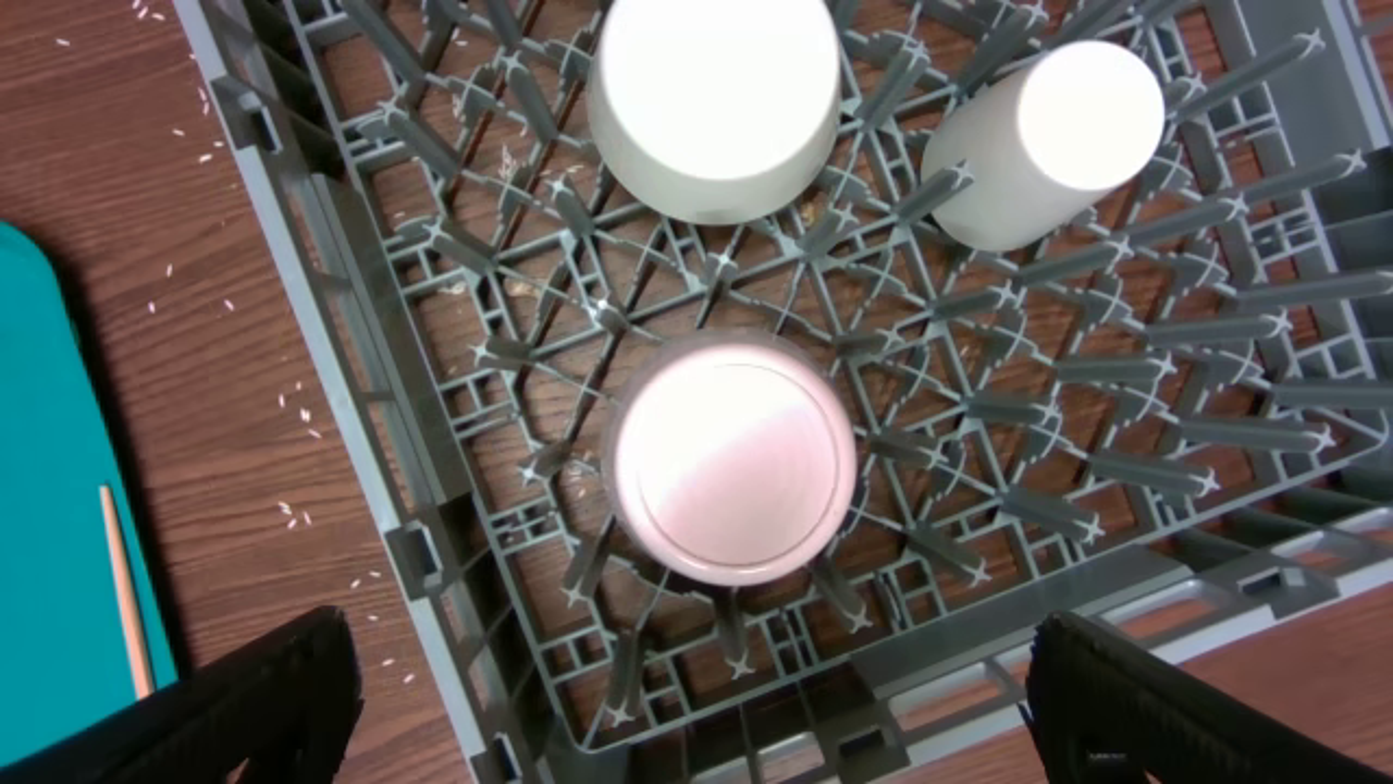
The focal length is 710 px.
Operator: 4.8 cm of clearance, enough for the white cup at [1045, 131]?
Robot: no
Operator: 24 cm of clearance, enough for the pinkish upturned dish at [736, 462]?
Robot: yes
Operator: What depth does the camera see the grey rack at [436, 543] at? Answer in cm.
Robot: 30.2 cm.
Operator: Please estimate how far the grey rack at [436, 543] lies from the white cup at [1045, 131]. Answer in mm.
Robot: It comes to 293 mm.
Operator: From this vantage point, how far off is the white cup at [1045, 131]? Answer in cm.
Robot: Roughly 26.1 cm.
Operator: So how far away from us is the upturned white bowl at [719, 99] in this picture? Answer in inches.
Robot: 11.1 in.
